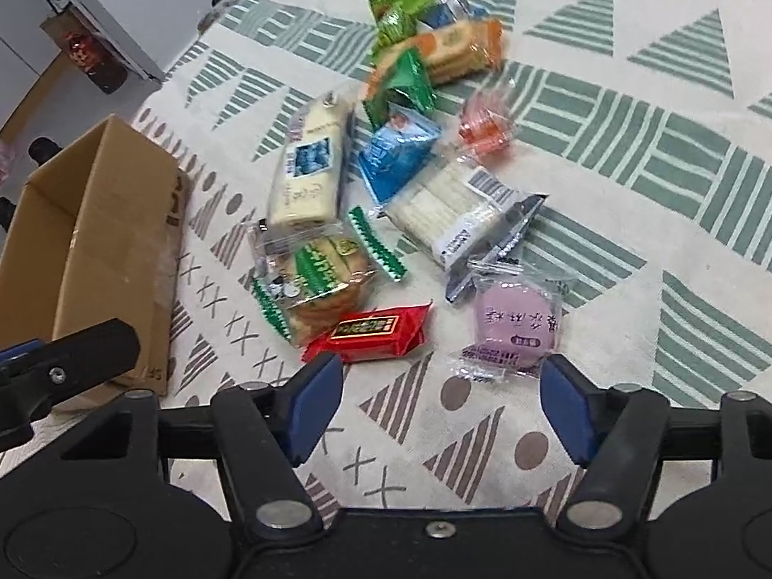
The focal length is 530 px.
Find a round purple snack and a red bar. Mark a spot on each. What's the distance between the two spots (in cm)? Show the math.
Round purple snack: pixel (515, 325), depth ≈ 22.4 cm
Red bar: pixel (373, 334), depth ≈ 25.5 cm
Offset across the image ≈ 6.6 cm
Depth offset = 25.5 − 22.4 = 3.1 cm
Total distance = √(offset across the image² + depth offset²) = √(6.6² + 3.1²) = 7.3 cm
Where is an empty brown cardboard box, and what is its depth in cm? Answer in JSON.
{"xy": [86, 251], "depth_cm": 29.0}
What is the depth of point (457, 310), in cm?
26.5
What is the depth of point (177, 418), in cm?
8.5
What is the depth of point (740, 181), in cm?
24.3
